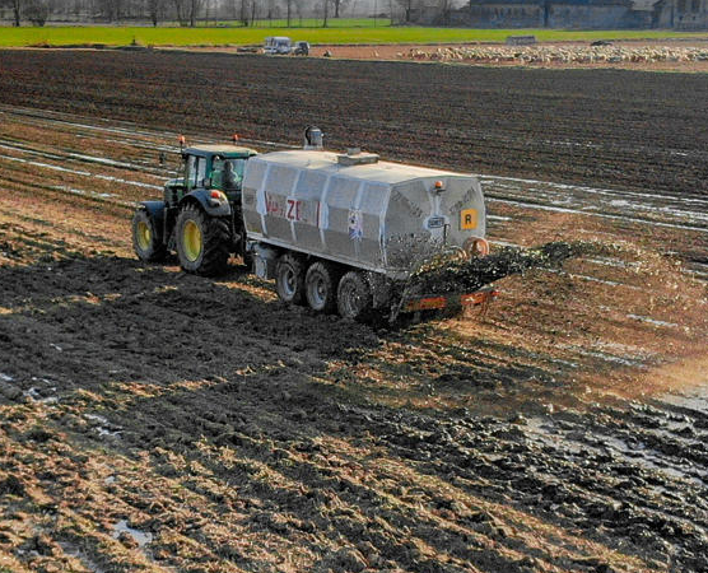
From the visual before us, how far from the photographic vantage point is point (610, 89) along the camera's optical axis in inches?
2006

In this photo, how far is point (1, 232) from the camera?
837 inches

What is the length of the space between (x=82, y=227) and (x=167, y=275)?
438 cm

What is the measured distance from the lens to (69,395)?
1276 centimetres

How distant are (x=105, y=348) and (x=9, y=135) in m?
23.9

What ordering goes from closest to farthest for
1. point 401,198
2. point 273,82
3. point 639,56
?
1. point 401,198
2. point 273,82
3. point 639,56

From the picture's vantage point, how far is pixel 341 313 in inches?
610

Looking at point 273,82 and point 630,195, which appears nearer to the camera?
point 630,195

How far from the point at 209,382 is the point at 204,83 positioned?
141 ft

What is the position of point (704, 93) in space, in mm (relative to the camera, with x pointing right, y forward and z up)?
(15463, 48651, 8503)

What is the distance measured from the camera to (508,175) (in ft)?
92.6

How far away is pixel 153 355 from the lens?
14258mm

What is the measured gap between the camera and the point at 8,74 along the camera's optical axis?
57.6 metres

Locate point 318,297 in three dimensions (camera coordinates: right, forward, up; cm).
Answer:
(-50, 1589, -16)

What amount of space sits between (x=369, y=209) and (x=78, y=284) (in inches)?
222

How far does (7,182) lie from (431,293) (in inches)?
631

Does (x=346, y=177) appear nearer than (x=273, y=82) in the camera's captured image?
Yes

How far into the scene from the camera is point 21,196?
2531cm

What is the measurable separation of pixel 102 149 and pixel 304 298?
18534 mm

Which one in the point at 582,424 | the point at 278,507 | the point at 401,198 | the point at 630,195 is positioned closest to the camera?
the point at 278,507

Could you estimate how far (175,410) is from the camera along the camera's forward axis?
12.3 meters

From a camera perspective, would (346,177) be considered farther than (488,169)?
No

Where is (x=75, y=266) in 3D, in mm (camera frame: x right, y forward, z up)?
(-4738, 18797, 336)
